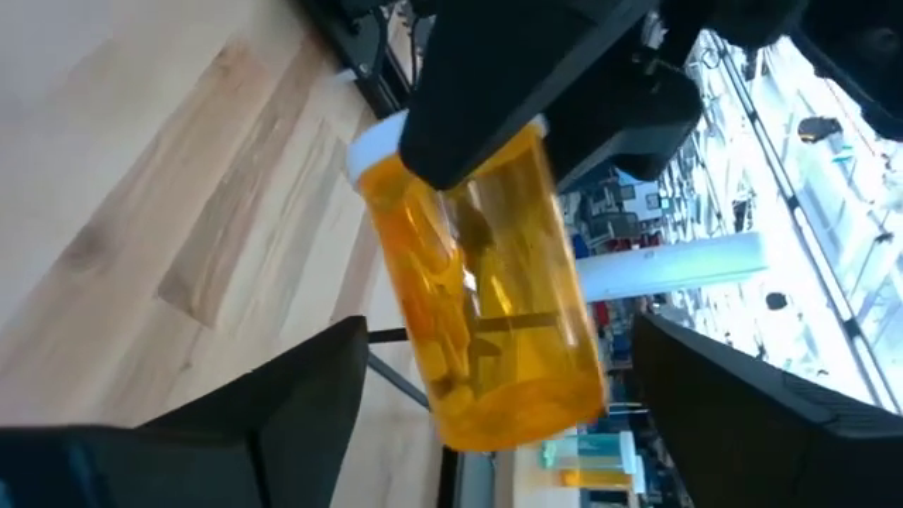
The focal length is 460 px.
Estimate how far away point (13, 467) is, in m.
0.036
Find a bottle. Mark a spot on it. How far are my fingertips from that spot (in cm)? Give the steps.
Where the fingertips would meet: at (502, 334), depth ~ 10.9 cm
Bottle: at (474, 242), depth ~ 9.1 cm
Forward = object depth - fingertip depth = 9.1 - 10.9 = -1.8 cm
Right of the fingertips ~ -0.7 cm
Down from the fingertips ~ -2.1 cm
Distance = sqrt(forward**2 + right**2 + down**2) = sqrt((-1.8)**2 + (-0.7)**2 + (-2.1)**2) = 2.9 cm
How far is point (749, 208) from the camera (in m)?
4.145
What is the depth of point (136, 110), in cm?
24.1
